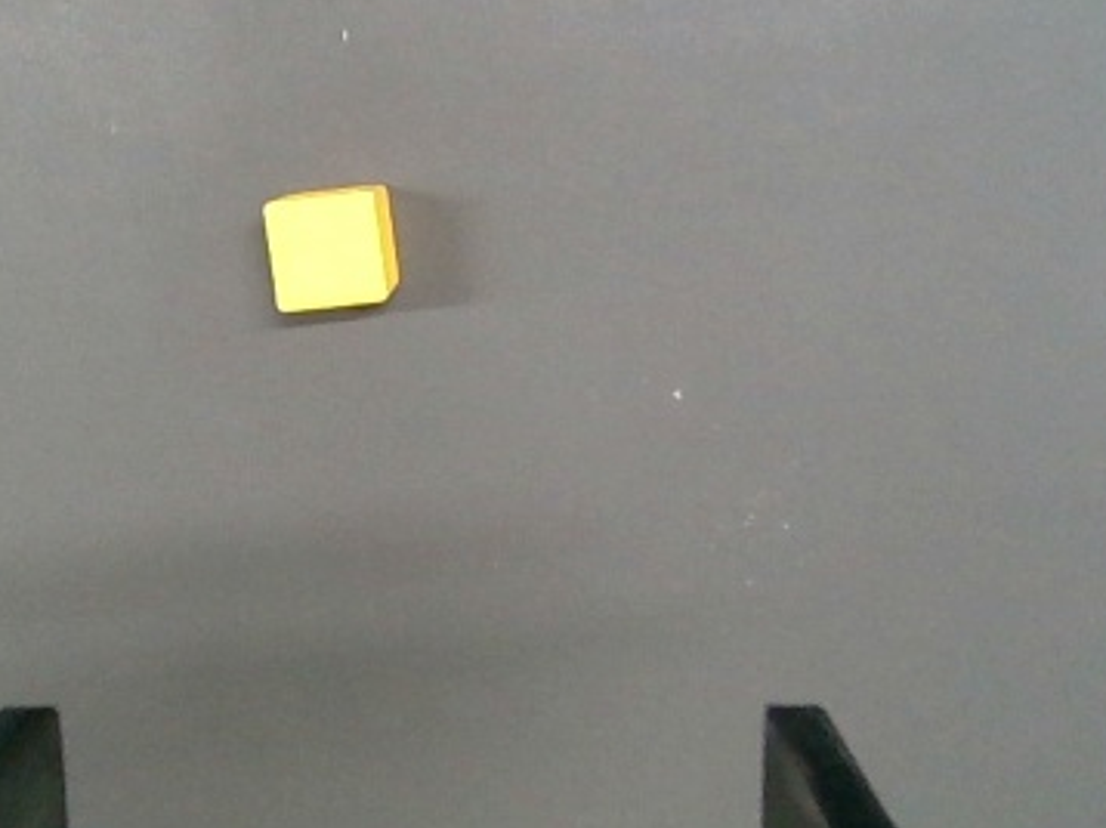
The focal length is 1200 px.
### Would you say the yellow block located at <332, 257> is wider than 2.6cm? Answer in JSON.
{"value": true}

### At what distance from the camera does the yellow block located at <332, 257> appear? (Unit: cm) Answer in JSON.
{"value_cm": 53.5}

